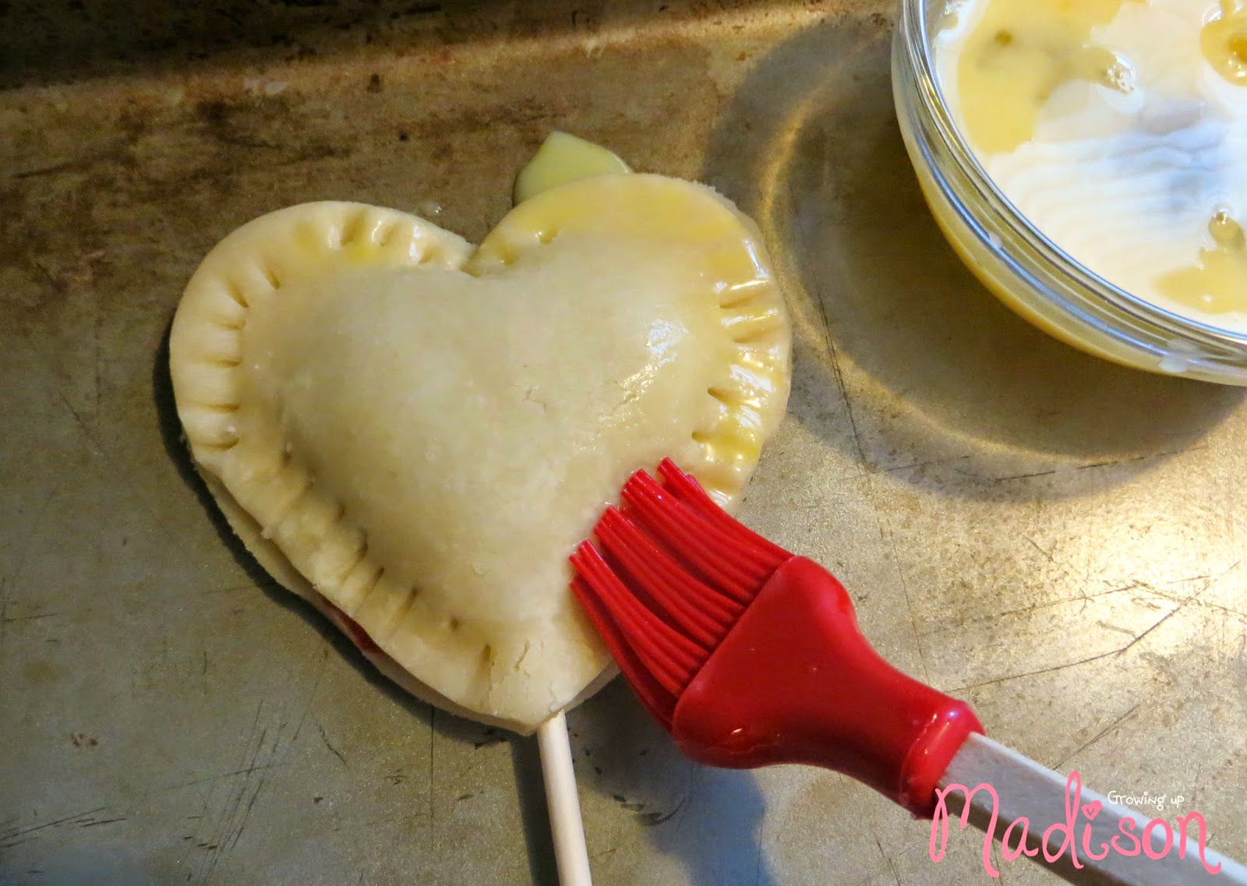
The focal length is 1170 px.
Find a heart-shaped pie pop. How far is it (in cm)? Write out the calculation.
Position in the image: (474, 414)
Edge pixels: (220, 499), (778, 304)
Apparent size = sqrt((778 - 220)^2 + (499 - 304)^2) = 591 px
Actual size ≈ 8.7 cm
Distance = focal length * actual size / apparent size = 1170 * 8.7 / 591 = 17.2 cm
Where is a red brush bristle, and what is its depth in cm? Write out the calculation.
Position in the image: (669, 582)
Edge pixels: (646, 704), (689, 475)
Apparent size = sqrt((689 - 646)^2 + (704 - 475)^2) = 233 px
Actual size ≈ 3.2 cm
Distance = focal length * actual size / apparent size = 1170 * 3.2 / 233 = 16.1 cm
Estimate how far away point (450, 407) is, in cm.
16.4
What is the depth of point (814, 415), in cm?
19.6
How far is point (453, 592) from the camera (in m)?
0.165
